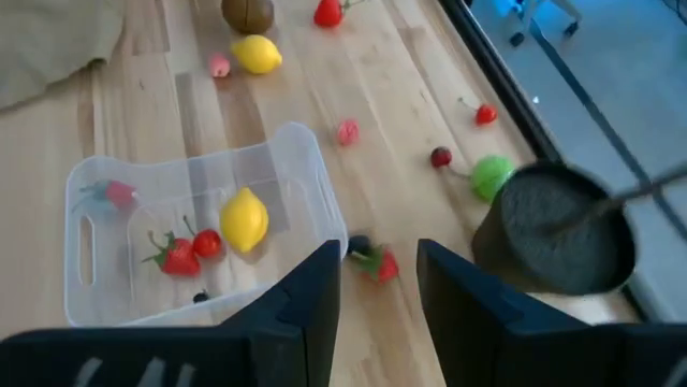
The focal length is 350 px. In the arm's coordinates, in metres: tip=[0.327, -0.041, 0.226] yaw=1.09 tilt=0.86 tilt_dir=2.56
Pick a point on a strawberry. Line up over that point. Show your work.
Strawberry: pixel (175, 258)
Going straight down, the gripper lands at: (332, 337)
Offset right in the image ≈ -0.141 m
Offset up in the image ≈ 0.058 m
Image right, in the arm's axes = (cos(yaw), sin(yaw)) = (cos(1.09), sin(1.09)) = (0.462, 0.887)
Image up, in the arm's axes = (-sin(yaw), cos(yaw)) = (-0.887, 0.462)
Move = offset right × image right + offset up × image up = -0.141 × (0.462, 0.887) + 0.058 × (-0.887, 0.462) = (-0.117, -0.098) m
Goal = tip + move = (0.327, -0.041) + (-0.117, -0.098) = (0.210, -0.139) m
Distance to move = √((-0.117)² + (-0.098)²) = 0.153 m
Lined up already (within 0.02 m)? 0.153 ≥ 0.02, so no
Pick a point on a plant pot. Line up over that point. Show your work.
Plant pot: pixel (575, 262)
Going straight down, the gripper lands at: (332, 337)
Offset right in the image ≈ 0.193 m
Offset up in the image ≈ 0.050 m
Image right, in the arm's axes = (cos(yaw), sin(yaw)) = (cos(1.09), sin(1.09)) = (0.462, 0.887)
Image up, in the arm's axes = (-sin(yaw), cos(yaw)) = (-0.887, 0.462)
Move = offset right × image right + offset up × image up = 0.193 × (0.462, 0.887) + 0.050 × (-0.887, 0.462) = (0.045, 0.194) m
Goal = tip + move = (0.327, -0.041) + (0.045, 0.194) = (0.372, 0.153) m
Distance to move = √(0.045² + 0.194²) = 0.199 m
Lined up already (within 0.02 m)? 0.199 ≥ 0.02, so no
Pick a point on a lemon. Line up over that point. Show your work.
Lemon: pixel (256, 52)
Going straight down, the gripper lands at: (332, 337)
Offset right in the image ≈ -0.101 m
Offset up in the image ≈ 0.300 m
Image right, in the arm's axes = (cos(yaw), sin(yaw)) = (cos(1.09), sin(1.09)) = (0.462, 0.887)
Image up, in the arm's axes = (-sin(yaw), cos(yaw)) = (-0.887, 0.462)
Move = offset right × image right + offset up × image up = -0.101 × (0.462, 0.887) + 0.300 × (-0.887, 0.462) = (-0.313, 0.049) m
Goal = tip + move = (0.327, -0.041) + (-0.313, 0.049) = (0.014, 0.008) m
Distance to move = √((-0.313)² + 0.049²) = 0.317 m
Lined up already (within 0.02 m)? 0.317 ≥ 0.02, so no
